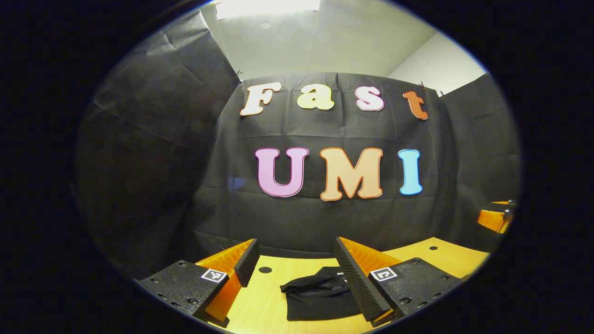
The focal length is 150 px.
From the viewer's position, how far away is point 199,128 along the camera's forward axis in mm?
694

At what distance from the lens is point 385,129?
2.334 ft

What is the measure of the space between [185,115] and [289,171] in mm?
657

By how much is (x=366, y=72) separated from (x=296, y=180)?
88.14 inches

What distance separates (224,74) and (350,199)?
1.185 m

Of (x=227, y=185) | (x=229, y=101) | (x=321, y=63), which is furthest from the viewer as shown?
(x=321, y=63)

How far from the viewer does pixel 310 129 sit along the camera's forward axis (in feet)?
2.649

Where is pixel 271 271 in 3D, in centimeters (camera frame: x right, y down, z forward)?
(-10.1, 46.2, 43.8)

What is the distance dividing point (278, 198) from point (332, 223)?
0.313m

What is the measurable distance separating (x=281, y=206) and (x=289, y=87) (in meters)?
0.886

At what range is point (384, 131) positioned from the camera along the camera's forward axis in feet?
2.332

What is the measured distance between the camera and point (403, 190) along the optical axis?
64.0 centimetres

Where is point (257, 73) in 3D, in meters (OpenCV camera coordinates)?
(-0.603, -1.633, 1.793)

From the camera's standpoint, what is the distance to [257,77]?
1.049 metres

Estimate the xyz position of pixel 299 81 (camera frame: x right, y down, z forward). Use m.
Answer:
(0.020, -0.700, 0.911)

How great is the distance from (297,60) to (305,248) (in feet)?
7.733

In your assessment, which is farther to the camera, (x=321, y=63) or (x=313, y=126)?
(x=321, y=63)

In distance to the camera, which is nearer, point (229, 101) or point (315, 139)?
point (315, 139)

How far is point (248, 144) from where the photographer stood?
859 mm

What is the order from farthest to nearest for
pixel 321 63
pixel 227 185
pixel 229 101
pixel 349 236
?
pixel 321 63 → pixel 229 101 → pixel 227 185 → pixel 349 236

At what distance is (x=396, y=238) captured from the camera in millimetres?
612

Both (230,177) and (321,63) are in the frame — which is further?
(321,63)

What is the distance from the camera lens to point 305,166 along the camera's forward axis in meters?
0.763
